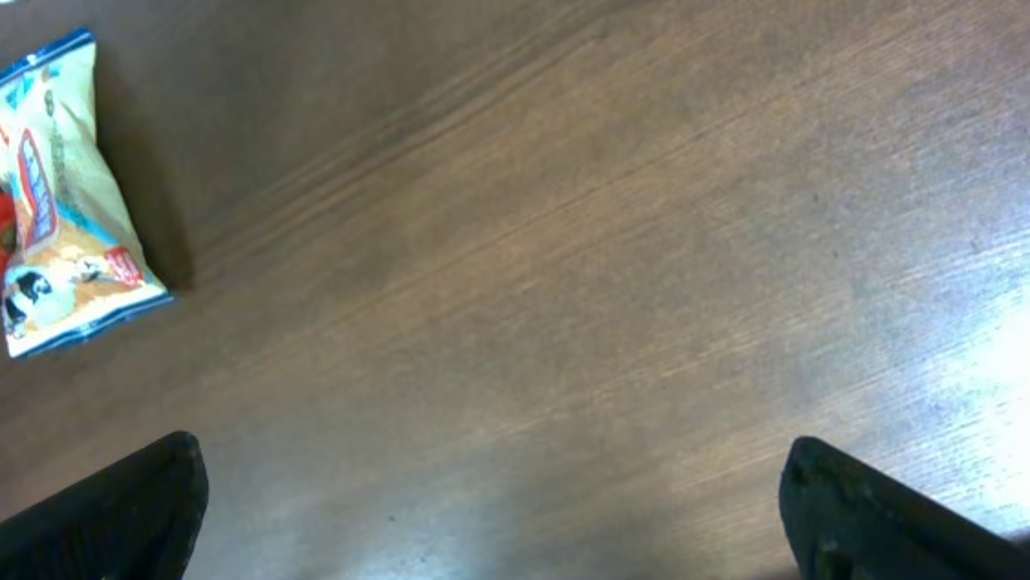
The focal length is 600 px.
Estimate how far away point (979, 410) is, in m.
0.276
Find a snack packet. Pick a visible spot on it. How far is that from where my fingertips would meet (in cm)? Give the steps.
Where the fingertips would meet: at (489, 467), depth: about 9.5 cm
Snack packet: at (83, 286), depth: about 41.4 cm
Forward = object depth - fingertip depth = 41.4 - 9.5 = 31.9 cm
Right of the fingertips: about -28.6 cm
Down from the fingertips: about -0.9 cm
Total distance = sqrt(forward^2 + right^2 + down^2) = sqrt(31.9^2 + (-28.6)^2 + (-0.9)^2) = 42.9 cm
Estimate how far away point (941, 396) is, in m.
0.281
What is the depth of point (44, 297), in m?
0.417
